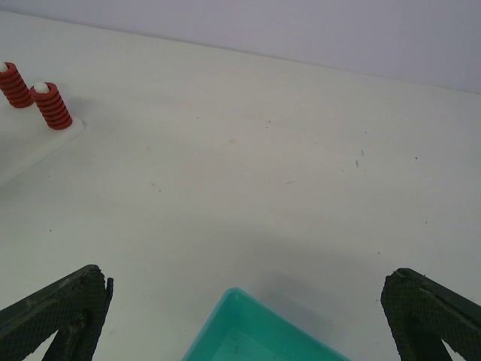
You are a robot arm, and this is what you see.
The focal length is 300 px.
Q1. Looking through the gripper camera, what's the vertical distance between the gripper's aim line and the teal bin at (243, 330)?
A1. Go 15.4 cm down.

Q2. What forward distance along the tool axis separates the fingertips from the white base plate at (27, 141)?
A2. Around 29.1 cm forward.

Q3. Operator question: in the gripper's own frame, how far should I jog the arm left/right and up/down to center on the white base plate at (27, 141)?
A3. The gripper should go 27.9 cm left and 4.8 cm down.

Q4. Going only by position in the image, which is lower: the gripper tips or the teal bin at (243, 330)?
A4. In the image, the teal bin at (243, 330) appears lower than the gripper tips.

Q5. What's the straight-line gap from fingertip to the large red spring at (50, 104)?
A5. Looks like 37.9 cm.

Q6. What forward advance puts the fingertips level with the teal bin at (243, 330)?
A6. About 9.8 cm.

